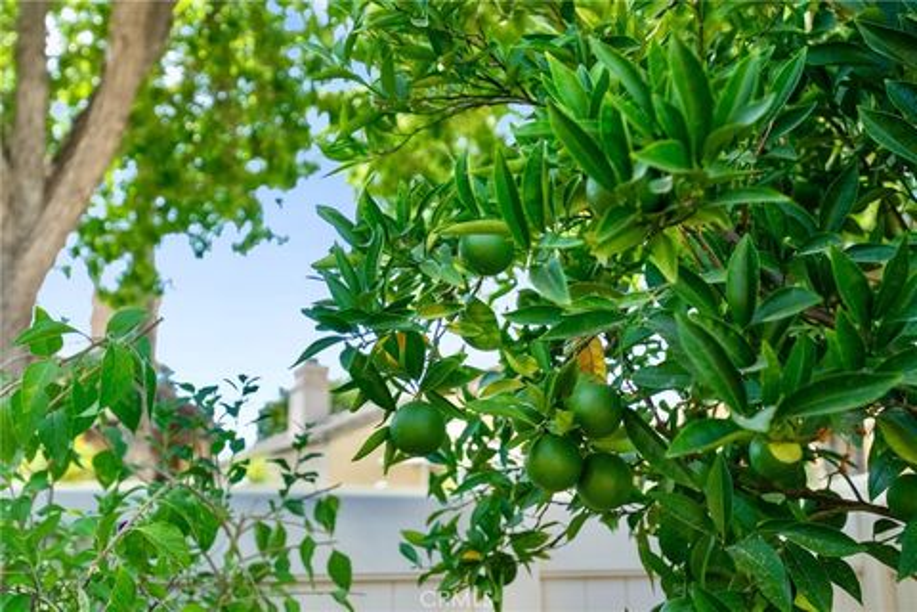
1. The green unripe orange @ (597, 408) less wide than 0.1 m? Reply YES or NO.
YES.
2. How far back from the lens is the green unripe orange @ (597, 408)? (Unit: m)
1.58
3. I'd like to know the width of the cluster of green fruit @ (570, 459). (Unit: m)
0.10
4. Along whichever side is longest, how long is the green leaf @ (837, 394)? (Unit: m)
0.11
